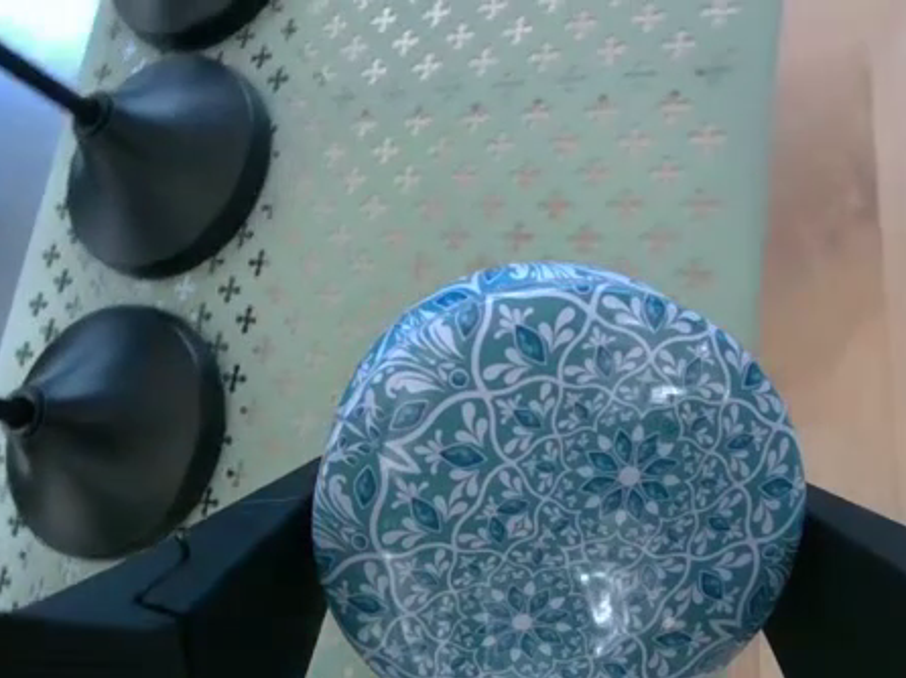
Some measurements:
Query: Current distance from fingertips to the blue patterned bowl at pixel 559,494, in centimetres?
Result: Approximately 3.0 centimetres.
